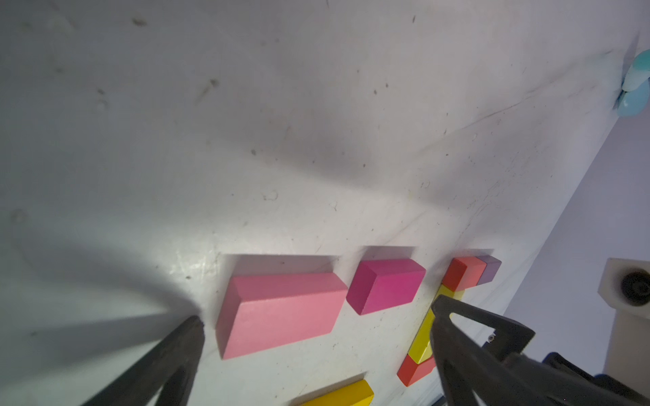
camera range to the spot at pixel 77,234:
0.066 m.
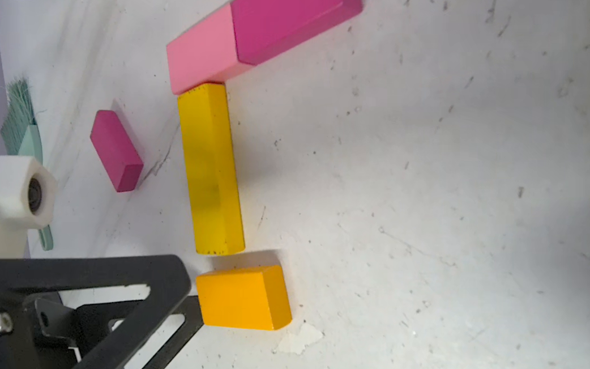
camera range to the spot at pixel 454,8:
0.144 m.
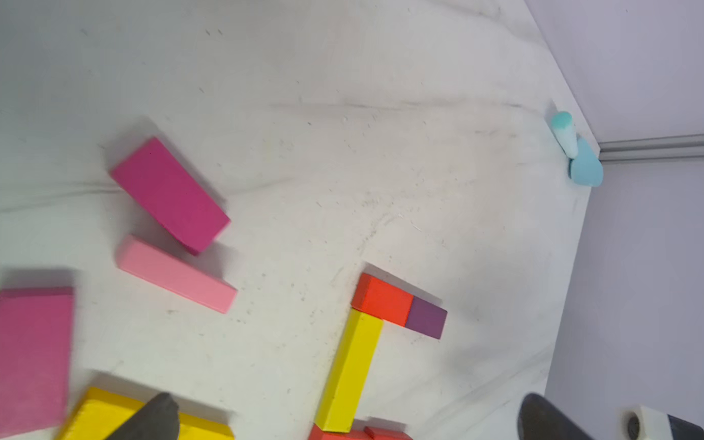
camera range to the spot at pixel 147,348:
0.200 m.
